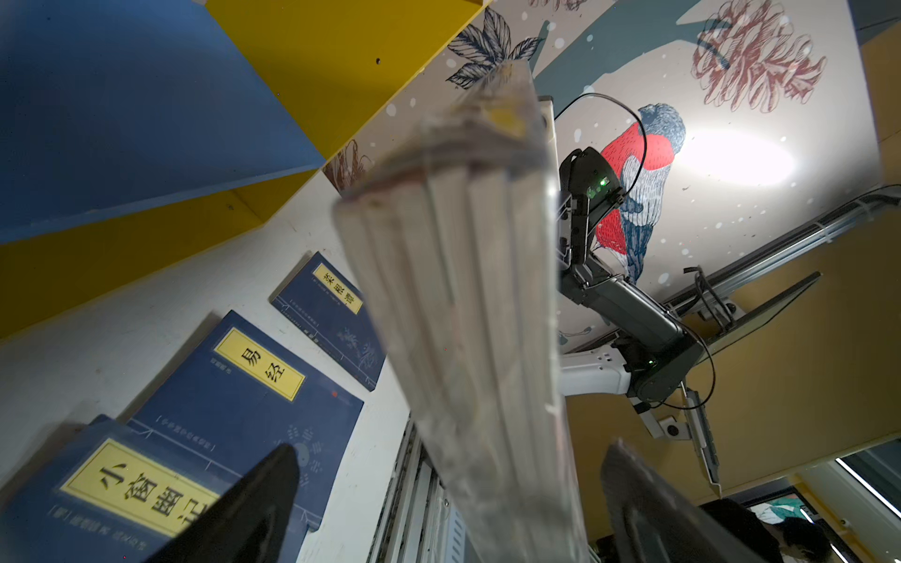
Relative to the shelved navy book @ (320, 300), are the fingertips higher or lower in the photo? Lower
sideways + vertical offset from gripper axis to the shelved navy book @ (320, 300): 186 mm left, then 156 mm down
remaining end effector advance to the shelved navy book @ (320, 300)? ~349 mm
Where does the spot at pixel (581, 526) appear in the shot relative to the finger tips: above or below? Below
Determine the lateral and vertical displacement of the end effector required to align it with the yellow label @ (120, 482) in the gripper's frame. 220 mm left, then 126 mm down
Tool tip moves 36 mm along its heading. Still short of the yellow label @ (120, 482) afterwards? Yes
